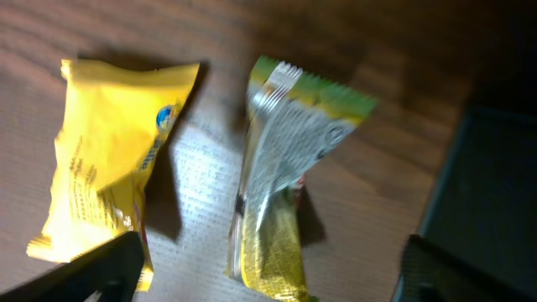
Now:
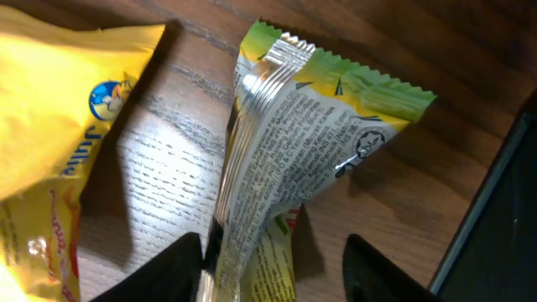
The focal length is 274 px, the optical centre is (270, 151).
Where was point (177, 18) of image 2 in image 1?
[206, 58]
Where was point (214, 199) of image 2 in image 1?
[238, 183]
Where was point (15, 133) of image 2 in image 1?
[116, 143]
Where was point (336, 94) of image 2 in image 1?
[314, 104]
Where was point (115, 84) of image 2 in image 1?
[171, 107]
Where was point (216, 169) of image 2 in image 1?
[239, 162]
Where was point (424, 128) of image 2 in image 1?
[390, 123]
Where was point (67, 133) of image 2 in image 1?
[144, 141]
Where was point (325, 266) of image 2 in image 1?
[326, 233]
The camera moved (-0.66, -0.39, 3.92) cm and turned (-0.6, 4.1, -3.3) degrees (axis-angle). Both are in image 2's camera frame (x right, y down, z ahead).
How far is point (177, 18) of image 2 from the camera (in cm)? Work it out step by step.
Match in image 1: (206, 58)
Lens distortion: small
With the camera's turn undone = (206, 58) rotated by (0.6, -4.1, 3.3) degrees = (190, 49)
Parallax in y = 49 − 18 = 31 px
Pixels from centre = 49 − 151 = -102 px
Depth = (focal length × move down − pixels from centre × move ahead) ÷ parallax = (274 × (-0.39) − (-102) × 3.92) ÷ 31 = (-106.86 − (-399.84)) ÷ 31 = 292.98 ÷ 31 = 9.5 cm
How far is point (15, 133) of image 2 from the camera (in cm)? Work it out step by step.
Match in image 1: (116, 143)
Lens distortion: small
With the camera's turn undone = (116, 143) rotated by (0.6, -4.1, 3.3) degrees = (90, 130)
Parallax in x = 90 − 15 = 75 px
Pixels from centre = 90 − 270 = -180 px
Depth = (focal length × move right − pixels from centre × move ahead) ÷ parallax = (274 × (-0.66) − (-180) × 3.92) ÷ 75 = (-180.84 − (-705.6)) ÷ 75 = 524.76 ÷ 75 = 7.0 cm
